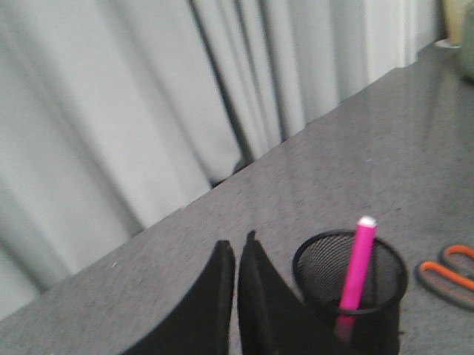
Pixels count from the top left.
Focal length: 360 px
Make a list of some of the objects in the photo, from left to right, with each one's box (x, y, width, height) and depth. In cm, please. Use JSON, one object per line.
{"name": "white curtain", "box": [0, 0, 420, 318], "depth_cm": 45.0}
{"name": "black mesh pen holder", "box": [293, 230, 114, 125], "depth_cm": 33.6}
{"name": "pink marker", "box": [335, 216, 42, 126], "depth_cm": 30.7}
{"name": "orange and black scissors", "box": [415, 244, 59, 67], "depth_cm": 37.4}

